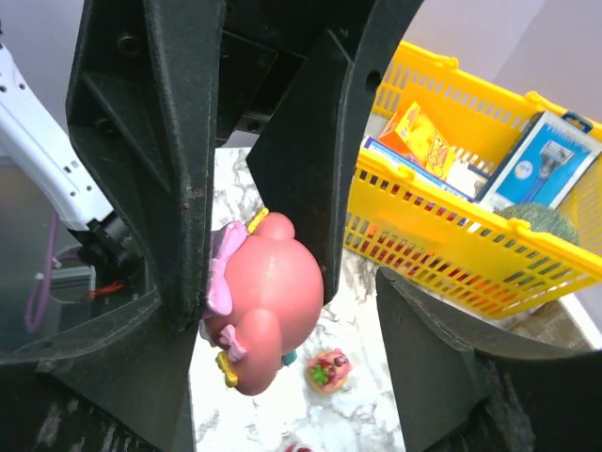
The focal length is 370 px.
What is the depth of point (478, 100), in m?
0.64
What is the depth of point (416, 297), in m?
0.11
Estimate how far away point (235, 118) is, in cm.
14.9
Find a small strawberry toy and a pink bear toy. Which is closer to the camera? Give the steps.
Small strawberry toy: at (329, 367), depth: about 49.0 cm
Pink bear toy: at (266, 286), depth: about 10.3 cm
Compare the depths: 10.3 < 49.0
Closer: pink bear toy
